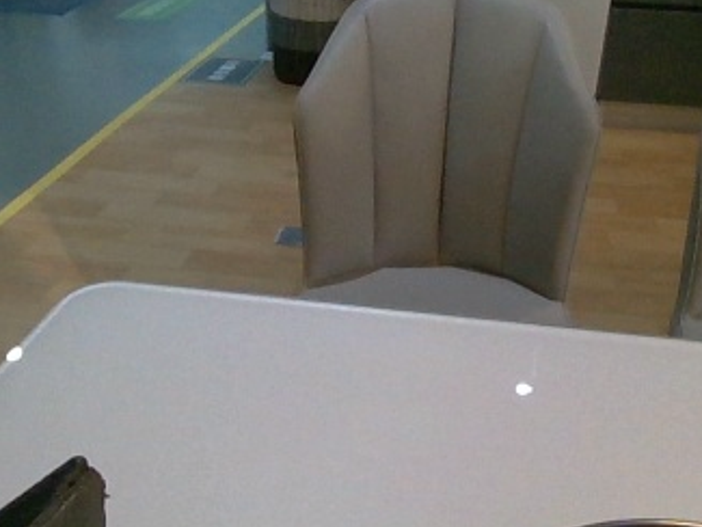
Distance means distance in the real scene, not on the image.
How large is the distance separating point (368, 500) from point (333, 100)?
873 mm

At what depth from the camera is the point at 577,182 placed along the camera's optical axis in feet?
4.305

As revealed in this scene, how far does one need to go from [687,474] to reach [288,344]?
1.185 ft

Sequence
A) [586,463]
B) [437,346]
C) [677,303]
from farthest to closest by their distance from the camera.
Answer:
[677,303], [437,346], [586,463]

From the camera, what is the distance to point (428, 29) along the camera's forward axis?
4.516ft

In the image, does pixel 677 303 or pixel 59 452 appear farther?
pixel 677 303

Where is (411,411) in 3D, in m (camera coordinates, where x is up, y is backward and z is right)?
(-0.122, -0.703, 0.050)

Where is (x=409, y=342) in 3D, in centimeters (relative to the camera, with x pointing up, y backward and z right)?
(-7.3, -79.6, 5.4)

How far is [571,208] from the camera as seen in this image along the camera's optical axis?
1.334 metres

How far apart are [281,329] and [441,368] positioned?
16.1 cm

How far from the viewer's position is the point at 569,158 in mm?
1308

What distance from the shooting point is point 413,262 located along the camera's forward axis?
1.537 meters

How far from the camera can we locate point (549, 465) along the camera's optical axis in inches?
25.22

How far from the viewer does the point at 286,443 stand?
669 mm

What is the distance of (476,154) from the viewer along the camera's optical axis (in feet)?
4.687

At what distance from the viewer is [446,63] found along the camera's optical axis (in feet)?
4.582

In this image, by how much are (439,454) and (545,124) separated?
80.2cm

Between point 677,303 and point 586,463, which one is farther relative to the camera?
point 677,303

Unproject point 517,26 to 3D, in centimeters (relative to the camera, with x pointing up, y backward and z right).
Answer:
(36.0, -133.1, 25.5)

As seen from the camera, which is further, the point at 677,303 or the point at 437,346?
the point at 677,303

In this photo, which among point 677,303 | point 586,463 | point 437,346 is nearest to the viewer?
point 586,463

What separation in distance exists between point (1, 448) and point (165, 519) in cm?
16.3

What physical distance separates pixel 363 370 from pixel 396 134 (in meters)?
0.745
